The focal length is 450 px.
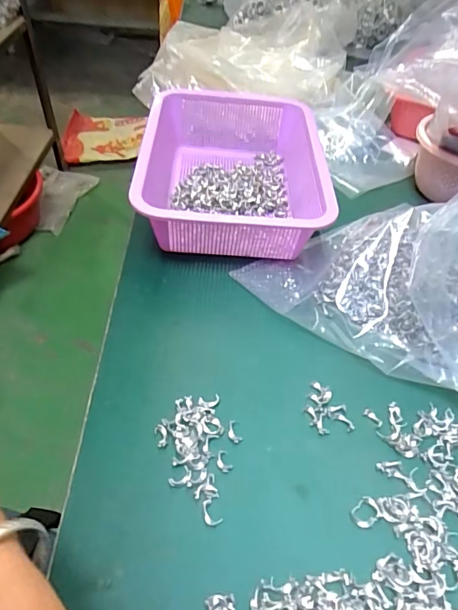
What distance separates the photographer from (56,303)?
4.646ft

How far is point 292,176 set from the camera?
63.4cm

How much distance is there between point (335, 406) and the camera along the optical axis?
414mm

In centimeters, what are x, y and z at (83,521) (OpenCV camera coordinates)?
(-10.7, 15.9, 33.3)

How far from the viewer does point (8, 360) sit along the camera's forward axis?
1256 millimetres

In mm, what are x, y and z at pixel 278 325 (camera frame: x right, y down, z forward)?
(50, 21, 463)

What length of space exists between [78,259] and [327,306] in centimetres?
122.9

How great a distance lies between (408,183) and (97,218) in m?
1.27

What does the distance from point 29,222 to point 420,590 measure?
156.1cm

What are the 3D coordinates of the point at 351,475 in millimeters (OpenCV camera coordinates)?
(101, 139, 373)

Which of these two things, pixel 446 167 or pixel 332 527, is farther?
pixel 446 167

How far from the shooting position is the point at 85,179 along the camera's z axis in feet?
5.78

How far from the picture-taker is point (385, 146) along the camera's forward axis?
0.71 metres

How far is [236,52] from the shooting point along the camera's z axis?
87.8 cm

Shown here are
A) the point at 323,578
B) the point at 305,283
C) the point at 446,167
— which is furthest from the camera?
the point at 446,167

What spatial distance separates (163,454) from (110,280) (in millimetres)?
1179

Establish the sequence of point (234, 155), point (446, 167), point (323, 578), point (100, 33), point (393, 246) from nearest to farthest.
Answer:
point (323, 578)
point (393, 246)
point (446, 167)
point (234, 155)
point (100, 33)

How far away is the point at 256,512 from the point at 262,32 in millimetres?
927

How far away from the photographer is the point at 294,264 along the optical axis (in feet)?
1.73

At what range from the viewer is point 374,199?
653mm

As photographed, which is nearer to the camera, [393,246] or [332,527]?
[332,527]

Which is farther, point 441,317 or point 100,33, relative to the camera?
point 100,33

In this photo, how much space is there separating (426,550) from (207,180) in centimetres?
46.8
